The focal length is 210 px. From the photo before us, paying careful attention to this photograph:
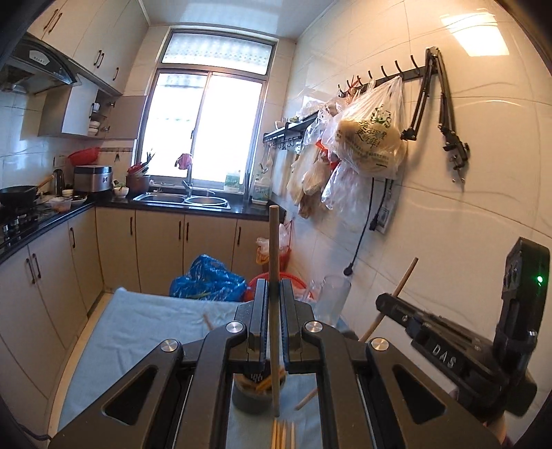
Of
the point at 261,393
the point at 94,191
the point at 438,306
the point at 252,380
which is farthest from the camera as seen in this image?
the point at 94,191

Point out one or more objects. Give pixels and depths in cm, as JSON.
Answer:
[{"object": "blue-cloth-covered bench", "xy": [155, 321], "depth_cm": 43.9}, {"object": "dark round holder", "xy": [257, 397], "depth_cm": 24.5}]

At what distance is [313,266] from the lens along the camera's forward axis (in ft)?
3.509

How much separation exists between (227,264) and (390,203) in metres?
1.196

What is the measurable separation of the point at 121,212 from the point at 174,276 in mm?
607

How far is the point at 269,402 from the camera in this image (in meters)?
0.266

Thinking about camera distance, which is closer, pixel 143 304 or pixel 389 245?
pixel 143 304

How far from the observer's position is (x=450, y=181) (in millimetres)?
400

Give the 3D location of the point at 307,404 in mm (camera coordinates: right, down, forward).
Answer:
(65, 341, 309)

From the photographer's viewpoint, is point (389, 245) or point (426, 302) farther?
point (389, 245)

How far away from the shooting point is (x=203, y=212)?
4.471ft

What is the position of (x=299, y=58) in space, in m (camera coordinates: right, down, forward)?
(0.234, -1.573, 1.467)

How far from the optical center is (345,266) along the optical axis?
0.823m

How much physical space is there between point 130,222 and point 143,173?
0.472 metres

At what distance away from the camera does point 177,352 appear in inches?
2.38

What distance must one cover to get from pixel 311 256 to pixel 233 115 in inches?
59.91

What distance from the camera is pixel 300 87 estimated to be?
1425 millimetres

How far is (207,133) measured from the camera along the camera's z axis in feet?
5.788
